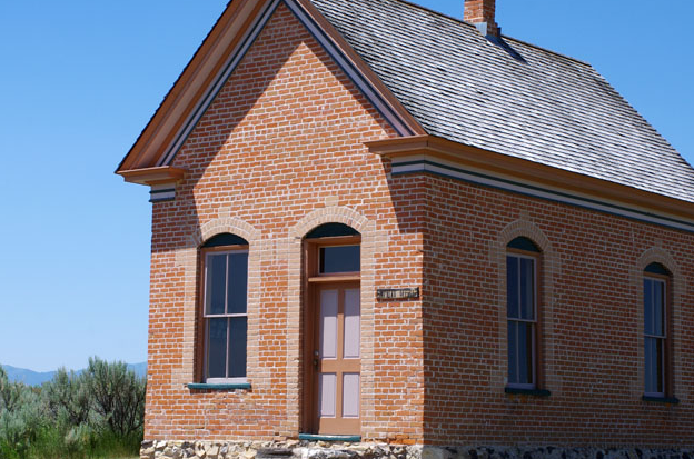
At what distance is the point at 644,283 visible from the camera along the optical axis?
71.9 feet

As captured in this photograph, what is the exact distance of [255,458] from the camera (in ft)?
60.0

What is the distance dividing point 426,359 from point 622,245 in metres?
5.44

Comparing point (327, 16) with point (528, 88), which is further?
point (528, 88)

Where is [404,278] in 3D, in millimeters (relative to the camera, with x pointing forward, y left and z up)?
(17330, -758, -648)

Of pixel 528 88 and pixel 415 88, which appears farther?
pixel 528 88

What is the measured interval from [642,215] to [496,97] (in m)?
3.26

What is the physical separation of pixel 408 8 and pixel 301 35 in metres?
3.60

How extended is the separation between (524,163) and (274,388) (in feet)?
15.7

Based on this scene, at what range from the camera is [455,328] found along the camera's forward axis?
1773cm

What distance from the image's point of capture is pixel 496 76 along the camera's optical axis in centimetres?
2169

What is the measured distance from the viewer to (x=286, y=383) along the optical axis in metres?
18.3

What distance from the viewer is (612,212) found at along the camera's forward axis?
20.9 meters

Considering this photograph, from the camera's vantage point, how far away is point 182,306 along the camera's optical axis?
1957 cm

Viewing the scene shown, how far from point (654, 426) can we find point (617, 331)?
6.25 feet

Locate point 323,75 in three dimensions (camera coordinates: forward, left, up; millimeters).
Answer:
(18568, 340, 2195)

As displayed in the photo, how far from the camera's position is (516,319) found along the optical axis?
62.5 feet

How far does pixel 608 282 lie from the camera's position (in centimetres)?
2068

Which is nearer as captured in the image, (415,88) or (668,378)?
(415,88)

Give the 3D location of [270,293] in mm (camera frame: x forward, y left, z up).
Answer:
(18650, 1088, -921)

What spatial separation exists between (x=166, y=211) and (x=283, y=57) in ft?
9.95
